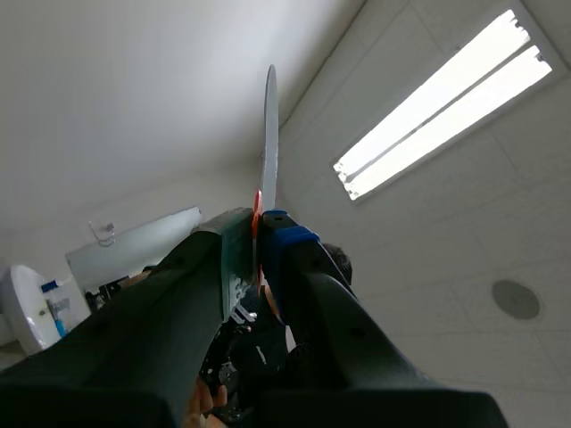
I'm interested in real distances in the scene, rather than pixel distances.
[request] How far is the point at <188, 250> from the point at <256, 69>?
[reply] 1.70 meters
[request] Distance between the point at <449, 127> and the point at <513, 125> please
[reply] 0.24 meters
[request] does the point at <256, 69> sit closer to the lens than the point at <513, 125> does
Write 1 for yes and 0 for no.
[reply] 0
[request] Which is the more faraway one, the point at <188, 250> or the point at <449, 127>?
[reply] the point at <449, 127>
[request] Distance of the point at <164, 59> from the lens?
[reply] 1.31 meters
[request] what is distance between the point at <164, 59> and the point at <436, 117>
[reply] 1.08 meters
